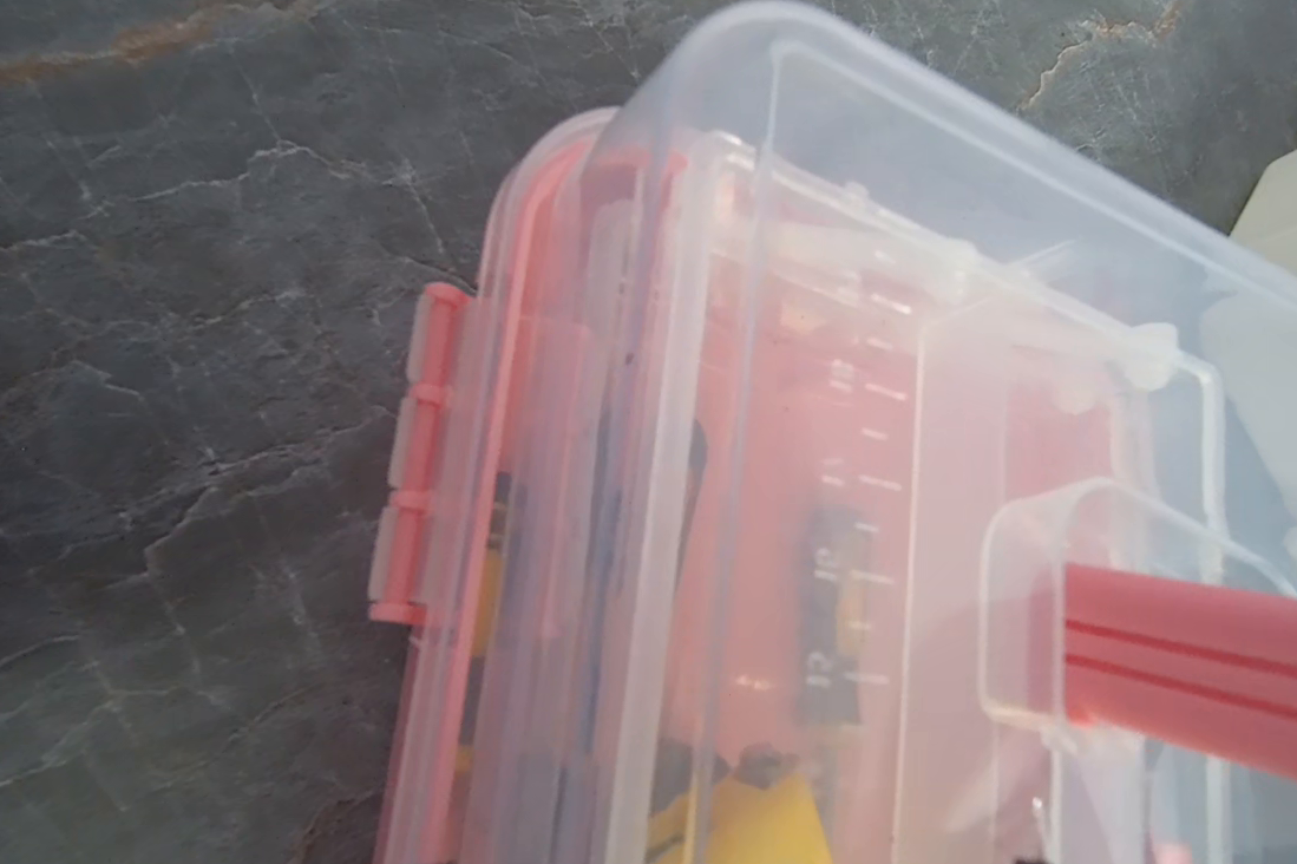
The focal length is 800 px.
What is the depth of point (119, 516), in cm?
15.9
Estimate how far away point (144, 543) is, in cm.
16.0
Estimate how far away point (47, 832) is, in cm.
14.8
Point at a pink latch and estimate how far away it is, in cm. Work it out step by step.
Position in the image: (398, 556)
Endpoints: (393, 621), (444, 283)
Apparent span = √((444 − 393)² + (621 − 283)²) = 342 px
Real span ≈ 6.7 cm
Distance from the camera = focal length × real span / apparent span = 800 × 6.7 / 342 = 15.7 cm
